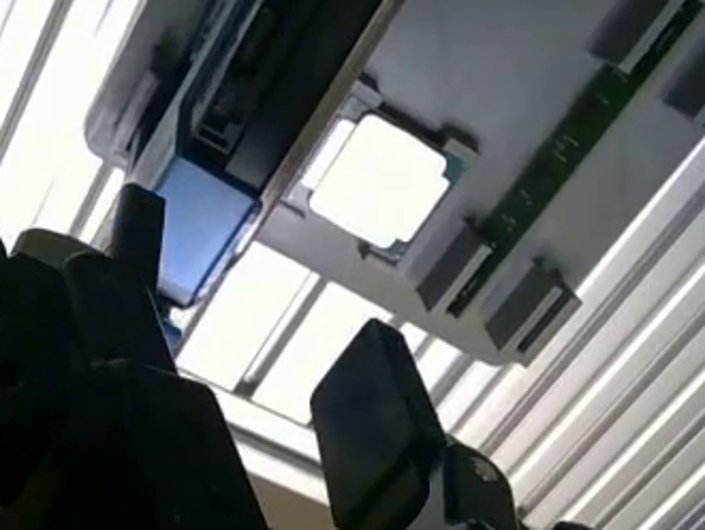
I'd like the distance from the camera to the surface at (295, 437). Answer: 389mm
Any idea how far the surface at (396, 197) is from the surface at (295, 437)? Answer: 130mm
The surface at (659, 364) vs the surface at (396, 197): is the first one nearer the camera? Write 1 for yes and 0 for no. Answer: 0
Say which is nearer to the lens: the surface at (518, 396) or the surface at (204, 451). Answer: the surface at (204, 451)
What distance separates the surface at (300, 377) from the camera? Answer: 376mm
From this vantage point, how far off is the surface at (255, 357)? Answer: 369mm
